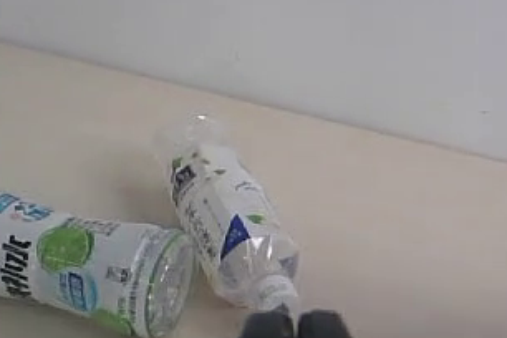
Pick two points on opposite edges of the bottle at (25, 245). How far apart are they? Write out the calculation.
Real size: about 5.9 cm
Opposite edges: (14, 296), (35, 204)
Apparent size = sqrt((35 - 14)^2 + (296 - 204)^2) = 94 px
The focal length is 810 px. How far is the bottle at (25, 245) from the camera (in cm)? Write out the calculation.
Depth = focal length * real size / apparent size = 810 * 5.9 / 94 = 50.8 cm
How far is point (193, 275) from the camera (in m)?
0.58
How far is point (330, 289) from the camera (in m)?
0.58
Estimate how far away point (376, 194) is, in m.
0.69
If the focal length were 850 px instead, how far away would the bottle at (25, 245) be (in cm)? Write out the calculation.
Depth = focal length * real size / apparent size = 850 * 5.9 / 94 = 53.4 cm
